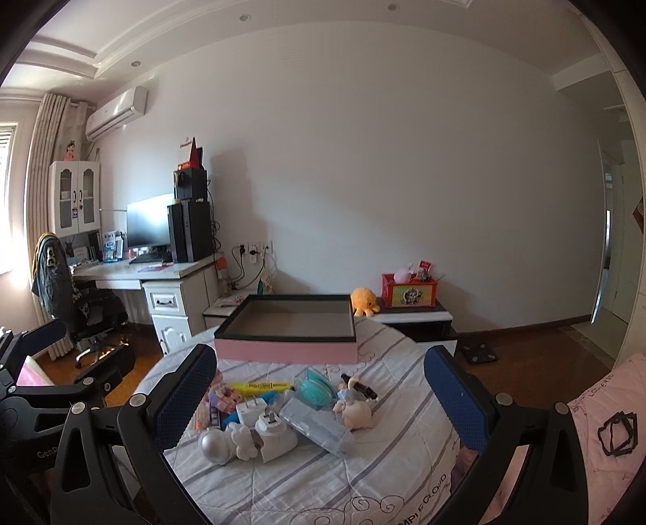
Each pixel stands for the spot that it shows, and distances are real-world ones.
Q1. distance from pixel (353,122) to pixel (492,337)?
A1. 6.4 feet

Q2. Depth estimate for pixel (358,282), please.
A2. 5.4 feet

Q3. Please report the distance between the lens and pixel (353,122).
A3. 4.6 feet

